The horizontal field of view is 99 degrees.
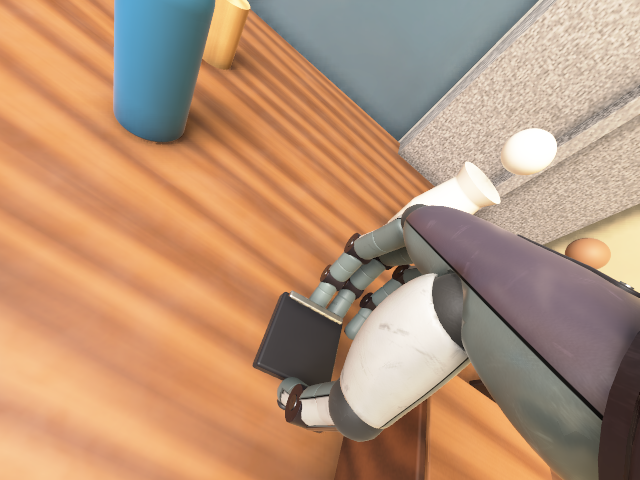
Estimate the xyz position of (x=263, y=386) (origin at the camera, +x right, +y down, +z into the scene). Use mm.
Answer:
(-49, 127, 237)

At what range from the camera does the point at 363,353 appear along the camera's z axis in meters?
0.088

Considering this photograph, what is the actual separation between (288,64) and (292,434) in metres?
0.628

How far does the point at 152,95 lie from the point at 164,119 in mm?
27

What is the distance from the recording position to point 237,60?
469 mm

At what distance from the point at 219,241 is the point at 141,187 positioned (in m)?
0.089

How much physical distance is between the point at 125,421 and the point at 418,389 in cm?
20.1

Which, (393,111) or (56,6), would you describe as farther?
(393,111)

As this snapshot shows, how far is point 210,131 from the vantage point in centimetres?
35.2

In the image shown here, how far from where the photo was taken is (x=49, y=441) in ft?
0.523

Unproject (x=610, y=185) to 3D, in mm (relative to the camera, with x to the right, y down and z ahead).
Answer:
(590, -111, 554)

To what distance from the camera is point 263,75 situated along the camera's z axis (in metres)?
0.491

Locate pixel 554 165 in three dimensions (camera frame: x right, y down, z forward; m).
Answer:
(0.483, -0.154, 0.562)

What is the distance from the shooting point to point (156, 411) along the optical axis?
0.191m

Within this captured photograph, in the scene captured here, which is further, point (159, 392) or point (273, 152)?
point (273, 152)

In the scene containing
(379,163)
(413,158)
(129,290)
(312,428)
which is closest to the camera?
(312,428)

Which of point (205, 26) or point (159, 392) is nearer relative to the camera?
point (159, 392)

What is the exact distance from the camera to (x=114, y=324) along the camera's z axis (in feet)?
0.663

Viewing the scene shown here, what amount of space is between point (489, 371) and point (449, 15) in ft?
2.294

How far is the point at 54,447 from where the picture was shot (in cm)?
15.9

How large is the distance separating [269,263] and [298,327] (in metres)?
0.135

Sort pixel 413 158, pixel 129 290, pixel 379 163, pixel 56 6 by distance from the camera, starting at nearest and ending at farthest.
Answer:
1. pixel 129 290
2. pixel 56 6
3. pixel 379 163
4. pixel 413 158

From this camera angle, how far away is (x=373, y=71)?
635 millimetres
